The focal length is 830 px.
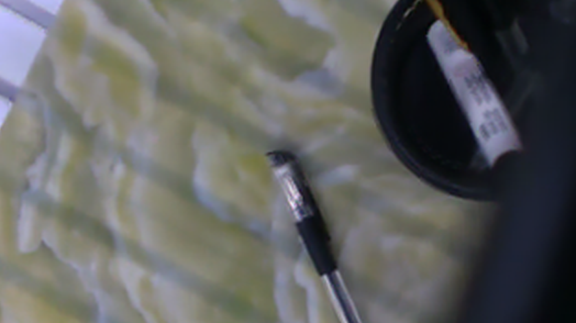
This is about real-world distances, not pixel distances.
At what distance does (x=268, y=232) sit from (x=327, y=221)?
0.030 meters

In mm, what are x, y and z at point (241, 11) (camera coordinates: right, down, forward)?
(-22, -72, 415)

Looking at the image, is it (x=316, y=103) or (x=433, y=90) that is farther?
(x=316, y=103)

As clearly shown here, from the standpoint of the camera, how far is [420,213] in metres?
0.404

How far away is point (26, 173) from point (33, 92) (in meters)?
0.040

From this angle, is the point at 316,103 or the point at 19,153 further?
the point at 19,153

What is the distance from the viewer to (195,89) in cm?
42.0

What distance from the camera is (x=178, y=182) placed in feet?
1.391

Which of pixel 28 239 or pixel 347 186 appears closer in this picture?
pixel 347 186

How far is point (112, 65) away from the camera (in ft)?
1.400

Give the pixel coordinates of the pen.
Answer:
(332, 294)

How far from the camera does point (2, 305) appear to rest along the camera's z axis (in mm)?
442

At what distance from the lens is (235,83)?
41.7 cm

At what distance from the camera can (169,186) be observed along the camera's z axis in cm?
42.5

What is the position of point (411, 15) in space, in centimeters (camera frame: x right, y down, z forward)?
(4.6, -5.4, 30.9)

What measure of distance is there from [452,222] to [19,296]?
0.730 ft

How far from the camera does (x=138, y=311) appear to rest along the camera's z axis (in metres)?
0.430

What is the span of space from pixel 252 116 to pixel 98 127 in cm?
7.7

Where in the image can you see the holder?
(444, 76)
